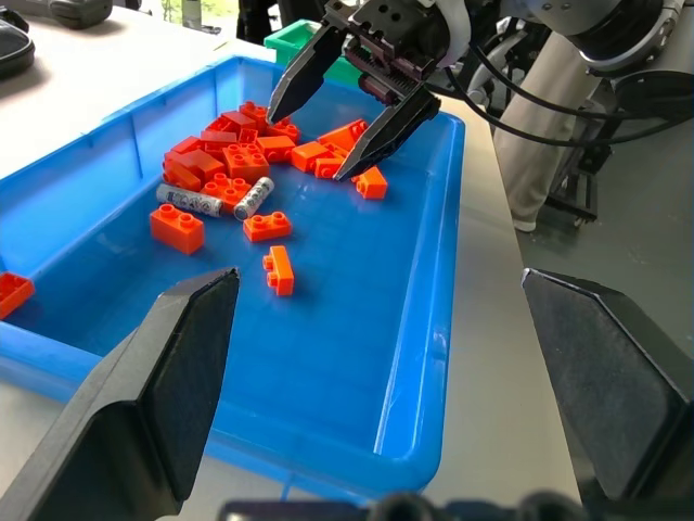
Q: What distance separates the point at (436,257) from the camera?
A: 0.240 metres
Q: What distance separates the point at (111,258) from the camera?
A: 0.258 metres
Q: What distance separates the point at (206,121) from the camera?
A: 0.381 metres
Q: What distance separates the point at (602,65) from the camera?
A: 0.306 metres
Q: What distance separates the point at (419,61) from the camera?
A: 0.246 metres
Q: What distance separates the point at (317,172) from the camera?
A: 0.369 metres
